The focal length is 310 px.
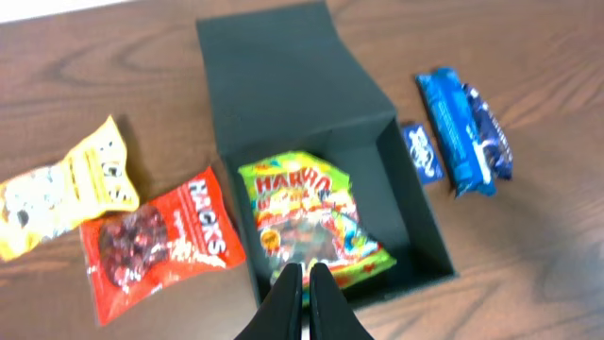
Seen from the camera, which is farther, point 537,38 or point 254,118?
point 537,38

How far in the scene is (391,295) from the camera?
291 mm

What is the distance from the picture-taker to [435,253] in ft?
1.074

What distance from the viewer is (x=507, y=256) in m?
0.388

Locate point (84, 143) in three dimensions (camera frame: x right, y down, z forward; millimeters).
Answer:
(-261, -32, 360)

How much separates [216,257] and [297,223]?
0.096m

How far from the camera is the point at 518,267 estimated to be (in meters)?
0.385

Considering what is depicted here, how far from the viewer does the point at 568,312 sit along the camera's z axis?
1.233ft

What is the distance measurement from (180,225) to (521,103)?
1.643 ft

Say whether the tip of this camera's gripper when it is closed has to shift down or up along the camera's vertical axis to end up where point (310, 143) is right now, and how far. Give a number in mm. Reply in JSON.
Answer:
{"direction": "up", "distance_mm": 65}

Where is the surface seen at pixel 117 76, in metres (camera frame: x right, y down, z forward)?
(-0.252, -0.126, 0.409)

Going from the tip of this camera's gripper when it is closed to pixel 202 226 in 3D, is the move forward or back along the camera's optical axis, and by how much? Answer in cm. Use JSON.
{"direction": "forward", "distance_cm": 23.9}

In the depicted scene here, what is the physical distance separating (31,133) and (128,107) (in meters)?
0.118

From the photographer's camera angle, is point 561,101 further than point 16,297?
Yes

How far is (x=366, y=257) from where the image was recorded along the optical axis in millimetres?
340

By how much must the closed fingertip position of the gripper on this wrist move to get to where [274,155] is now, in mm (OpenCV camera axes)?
(-34, -51, 259)

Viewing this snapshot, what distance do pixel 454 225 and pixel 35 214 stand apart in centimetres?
48.2

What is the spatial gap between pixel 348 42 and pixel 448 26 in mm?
169

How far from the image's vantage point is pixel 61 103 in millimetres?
392

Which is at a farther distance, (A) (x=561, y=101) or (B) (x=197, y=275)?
(A) (x=561, y=101)

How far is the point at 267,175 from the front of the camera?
1.214 ft

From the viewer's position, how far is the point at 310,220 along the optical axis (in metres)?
0.352

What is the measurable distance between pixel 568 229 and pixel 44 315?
0.641 metres

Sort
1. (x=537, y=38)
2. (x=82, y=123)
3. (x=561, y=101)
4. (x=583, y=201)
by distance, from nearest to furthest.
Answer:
(x=82, y=123)
(x=583, y=201)
(x=561, y=101)
(x=537, y=38)

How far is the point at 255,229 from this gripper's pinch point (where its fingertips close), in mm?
279

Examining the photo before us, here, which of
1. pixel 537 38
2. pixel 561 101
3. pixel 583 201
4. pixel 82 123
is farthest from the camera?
pixel 537 38

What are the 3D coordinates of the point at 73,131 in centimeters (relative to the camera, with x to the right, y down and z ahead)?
(-29.2, -4.9, 38.4)
